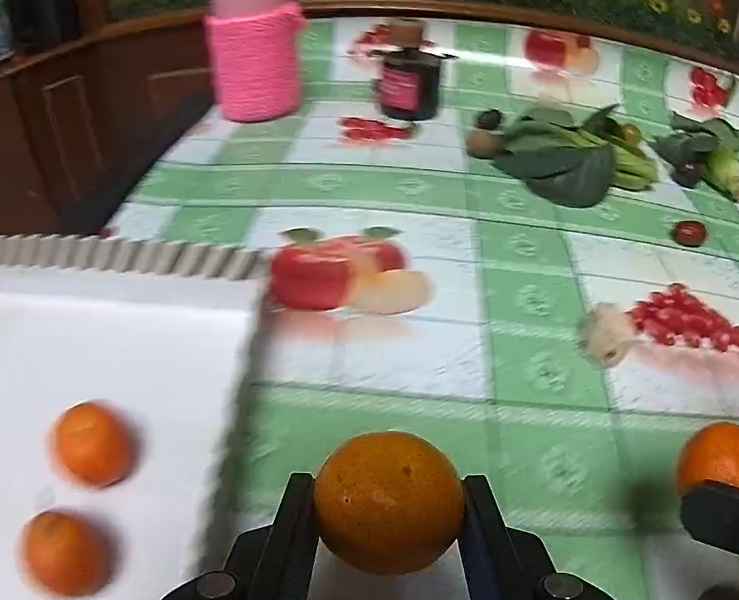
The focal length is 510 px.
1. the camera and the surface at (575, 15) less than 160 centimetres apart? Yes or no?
Yes.
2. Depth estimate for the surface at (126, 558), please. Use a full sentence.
The surface at (126, 558) appears at a camera distance of 14.9 centimetres.
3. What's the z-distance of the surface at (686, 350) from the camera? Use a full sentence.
The distance between the lens and the surface at (686, 350) is 23.7 centimetres.
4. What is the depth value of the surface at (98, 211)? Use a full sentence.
Seen from the camera, the surface at (98, 211) lies at a depth of 32.0 centimetres.
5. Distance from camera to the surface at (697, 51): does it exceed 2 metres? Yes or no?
No.
